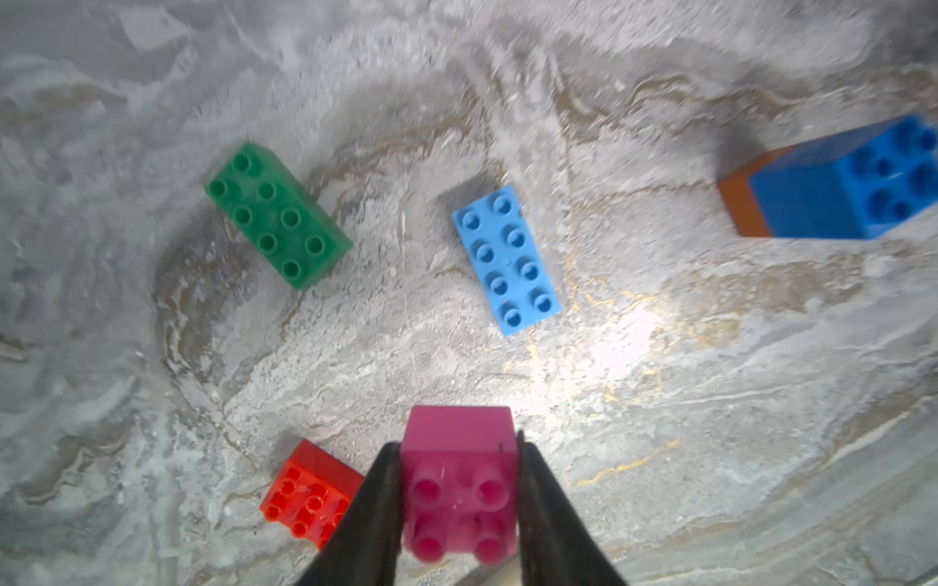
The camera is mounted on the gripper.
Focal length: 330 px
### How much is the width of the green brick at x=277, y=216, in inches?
1.4 in

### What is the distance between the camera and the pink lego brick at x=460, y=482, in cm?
8.1 cm

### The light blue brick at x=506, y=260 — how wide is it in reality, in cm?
3.1 cm

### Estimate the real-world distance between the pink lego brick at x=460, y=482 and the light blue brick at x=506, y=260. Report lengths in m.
0.098 m

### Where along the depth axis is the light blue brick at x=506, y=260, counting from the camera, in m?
0.159 m

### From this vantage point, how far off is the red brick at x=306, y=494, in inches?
6.8 in

